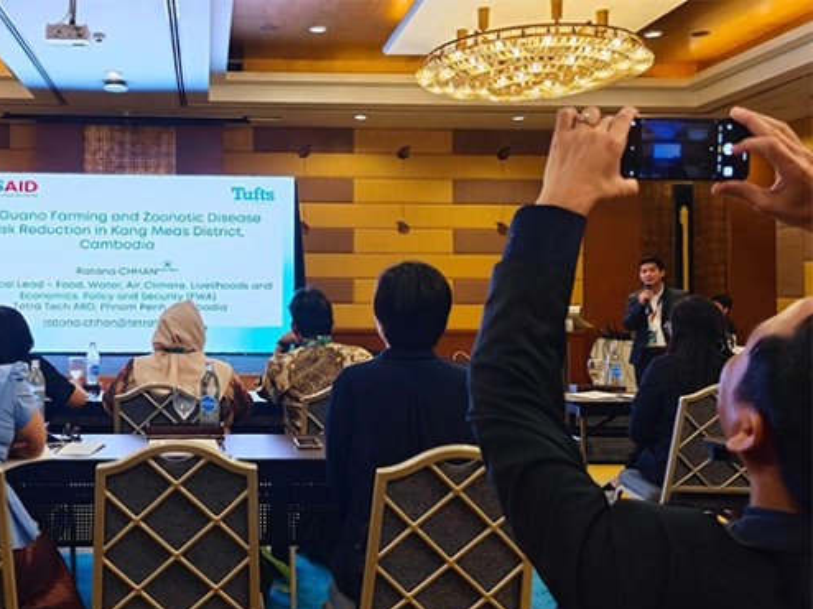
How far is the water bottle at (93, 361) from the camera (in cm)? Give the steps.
Edges: (92, 341), (92, 386)
Actual size: about 29.2 cm
Size in the image = 386 - 341 = 45 px
Focal length: about 890 px
Distance from the camera = focal length * actual size / size in the image = 890 * 29.2 / 45 = 577.5 cm
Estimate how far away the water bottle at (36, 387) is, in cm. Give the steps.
Edges: (30, 360), (44, 416)
Actual size: about 21.5 cm
Size in the image = sqrt((44 - 30)^2 + (416 - 360)^2) = 58 px
Distance from the camera = focal length * actual size / size in the image = 890 * 21.5 / 58 = 329.9 cm
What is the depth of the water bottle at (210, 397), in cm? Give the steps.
Edges: (210, 361), (209, 424)
Actual size: about 24.0 cm
Size in the image = sqrt((210 - 209)^2 + (424 - 361)^2) = 63 px
Distance from the camera = focal length * actual size / size in the image = 890 * 24.0 / 63 = 339.0 cm
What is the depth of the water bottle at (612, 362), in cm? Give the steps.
Edges: (611, 342), (615, 387)
Actual size: about 30.4 cm
Size in the image = sqrt((615 - 611)^2 + (387 - 342)^2) = 45 px
Distance from the camera = focal length * actual size / size in the image = 890 * 30.4 / 45 = 601.2 cm
